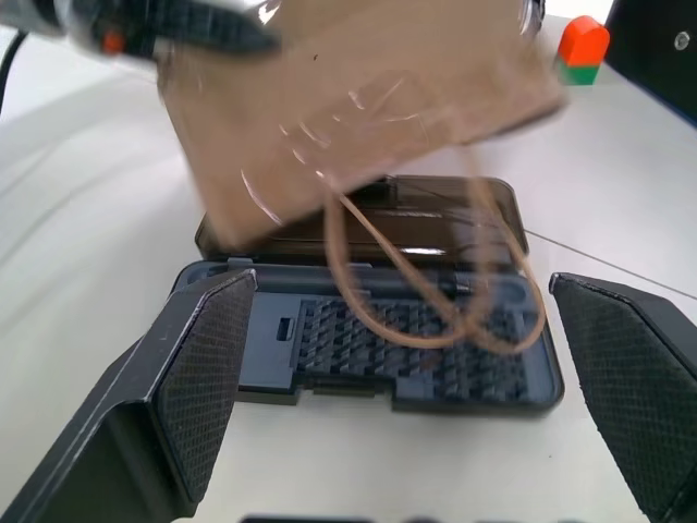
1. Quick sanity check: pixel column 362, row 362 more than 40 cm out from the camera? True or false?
false
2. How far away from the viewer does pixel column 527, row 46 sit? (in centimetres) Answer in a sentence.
Pixel column 527, row 46 has a depth from the camera of 21.6 cm.
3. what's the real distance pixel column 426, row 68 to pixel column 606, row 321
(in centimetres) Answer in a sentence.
The vector from pixel column 426, row 68 to pixel column 606, row 321 has a length of 18.1 cm.
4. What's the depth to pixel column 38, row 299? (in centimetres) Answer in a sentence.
Looking through the camera, pixel column 38, row 299 is about 27.0 cm away.
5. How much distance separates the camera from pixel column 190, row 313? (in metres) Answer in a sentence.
Relative to the camera, pixel column 190, row 313 sits at a depth of 0.072 m.
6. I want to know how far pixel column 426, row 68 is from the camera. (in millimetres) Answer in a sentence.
Pixel column 426, row 68 sits 223 mm from the camera.
